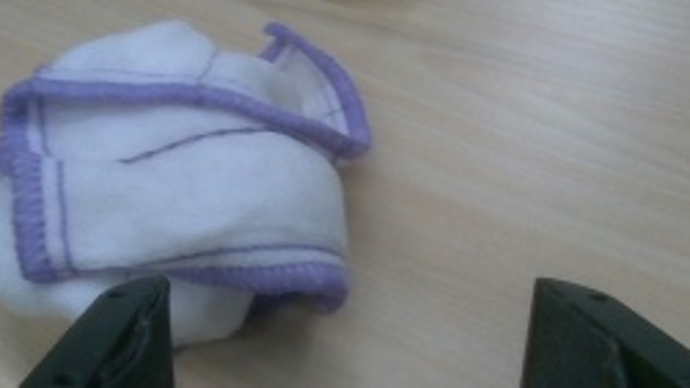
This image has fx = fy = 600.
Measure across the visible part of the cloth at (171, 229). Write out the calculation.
Physical size ≈ 8.8 cm
Edges: (132, 30), (194, 343)
Apparent size = sqrt((194 - 132)^2 + (343 - 30)^2) = 319 px
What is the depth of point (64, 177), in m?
0.14
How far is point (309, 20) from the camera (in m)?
0.25
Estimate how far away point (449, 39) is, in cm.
23.6
